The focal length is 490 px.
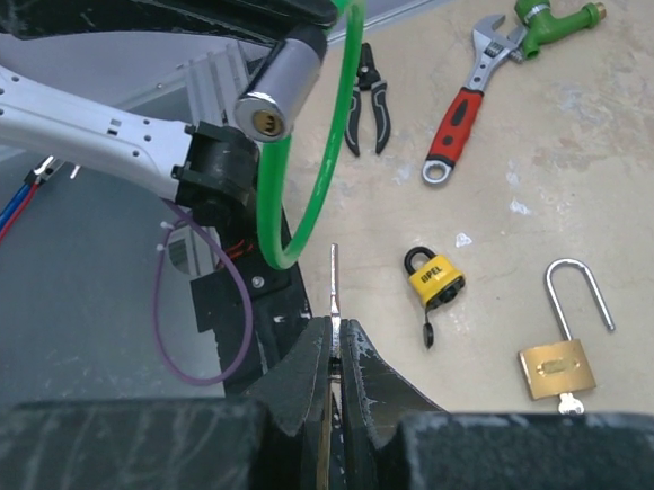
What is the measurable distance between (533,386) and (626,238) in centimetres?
18.2

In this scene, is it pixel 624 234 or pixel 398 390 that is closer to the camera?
pixel 398 390

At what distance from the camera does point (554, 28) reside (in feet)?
1.877

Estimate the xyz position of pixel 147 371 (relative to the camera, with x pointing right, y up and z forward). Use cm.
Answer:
(-19.8, -14.0, 54.6)

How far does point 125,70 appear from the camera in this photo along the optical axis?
706 millimetres

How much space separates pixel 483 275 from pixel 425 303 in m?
0.072

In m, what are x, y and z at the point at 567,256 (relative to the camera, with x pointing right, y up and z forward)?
(0.243, -0.011, 0.484)

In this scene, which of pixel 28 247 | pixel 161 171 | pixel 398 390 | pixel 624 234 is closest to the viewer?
pixel 398 390

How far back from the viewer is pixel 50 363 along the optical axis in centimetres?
58.2

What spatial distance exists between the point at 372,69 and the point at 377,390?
60.6cm

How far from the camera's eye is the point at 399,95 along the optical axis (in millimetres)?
617

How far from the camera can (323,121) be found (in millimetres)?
630

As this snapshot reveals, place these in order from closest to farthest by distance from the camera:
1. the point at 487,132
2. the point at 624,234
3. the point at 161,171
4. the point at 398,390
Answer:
1. the point at 398,390
2. the point at 161,171
3. the point at 624,234
4. the point at 487,132

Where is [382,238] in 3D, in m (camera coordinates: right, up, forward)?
(0.063, 0.007, 0.546)

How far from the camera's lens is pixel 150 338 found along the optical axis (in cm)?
56.1

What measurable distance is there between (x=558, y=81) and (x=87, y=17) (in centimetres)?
53.5

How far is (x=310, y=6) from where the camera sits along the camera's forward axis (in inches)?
7.88

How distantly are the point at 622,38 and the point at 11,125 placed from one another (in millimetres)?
652

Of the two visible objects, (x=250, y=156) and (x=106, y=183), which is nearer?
(x=250, y=156)

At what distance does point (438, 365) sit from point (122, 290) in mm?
381

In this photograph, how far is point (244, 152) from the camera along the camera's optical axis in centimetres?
48.2

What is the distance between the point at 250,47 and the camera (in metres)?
0.726
